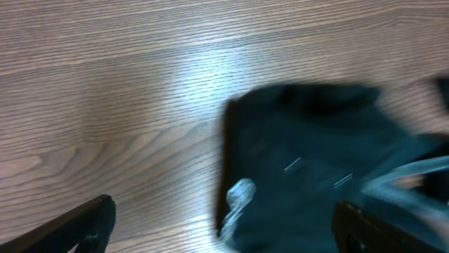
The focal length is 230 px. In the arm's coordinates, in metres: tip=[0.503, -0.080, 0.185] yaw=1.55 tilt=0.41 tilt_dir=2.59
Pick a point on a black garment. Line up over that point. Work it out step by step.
Black garment: at (320, 124)
Spot straight below the gripper: (190, 138)
Error right in the picture ≈ 0.172 m
Error up in the picture ≈ 0.019 m
Picture right, in the arm's axes = (cos(yaw), sin(yaw)) = (cos(1.55), sin(1.55)) = (0.021, 1.000)
Picture up, in the arm's axes = (-sin(yaw), cos(yaw)) = (-1.000, 0.021)
Move = error right × picture right + error up × picture up = 0.172 × (0.021, 1.000) + 0.019 × (-1.000, 0.021) = (-0.015, 0.172) m
Target = tip + move = (0.503, -0.080) + (-0.015, 0.172) = (0.488, 0.092) m
Distance to move = √((-0.015)² + 0.172²) = 0.173 m
Already lined up (within 0.02 m)? 0.173 ≥ 0.02, so no
